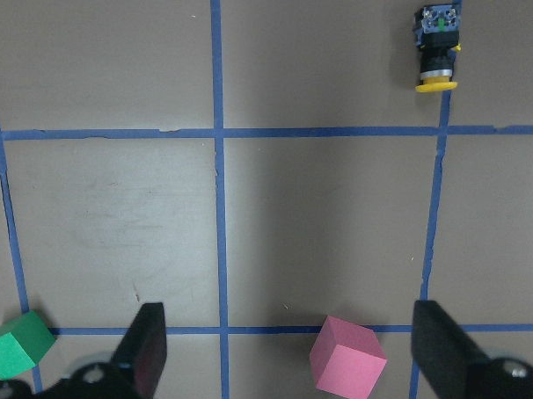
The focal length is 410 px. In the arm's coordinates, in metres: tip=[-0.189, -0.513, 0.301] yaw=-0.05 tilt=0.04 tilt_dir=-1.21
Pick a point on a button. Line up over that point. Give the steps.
Button: at (436, 45)
Where the gripper would land: (271, 179)
Gap right in the picture ≈ 0.155 m
Gap up in the picture ≈ 0.132 m
Picture right, in the arm's axes = (cos(yaw), sin(yaw)) = (cos(-0.05), sin(-0.05)) = (0.999, -0.050)
Picture up, in the arm's axes = (-sin(yaw), cos(yaw)) = (0.050, 0.999)
Move = gap right * picture right + gap up * picture up = 0.155 * (0.999, -0.050) + 0.132 * (0.050, 0.999) = (0.161, 0.124) m
New position = tip + move = (-0.189, -0.513) + (0.161, 0.124) = (-0.028, -0.389) m
Length of the move = sqrt(0.161^2 + 0.124^2) = 0.203 m
Lined up before moving (within 0.02 m)? 0.203 >= 0.02, so no
